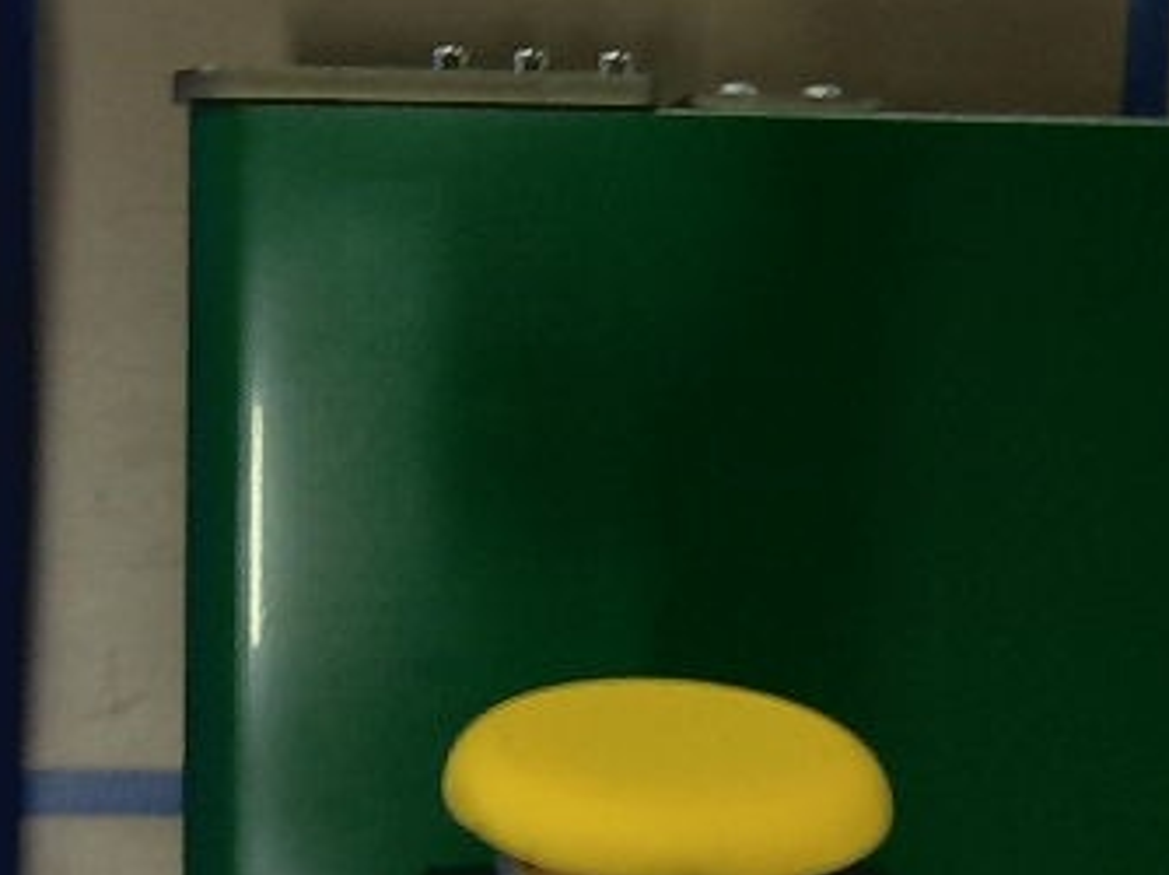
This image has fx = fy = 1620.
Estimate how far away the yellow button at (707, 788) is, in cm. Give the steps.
Real size ≈ 3.9 cm
Edge pixels: (445, 769), (889, 802)
Apparent size = sqrt((889 - 445)^2 + (802 - 769)^2) = 445 px
Depth = focal length * real size / apparent size = 1620 * 3.9 / 445 = 14.2 cm
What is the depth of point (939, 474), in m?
0.279
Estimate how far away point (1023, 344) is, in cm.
27.8
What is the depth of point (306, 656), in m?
0.276
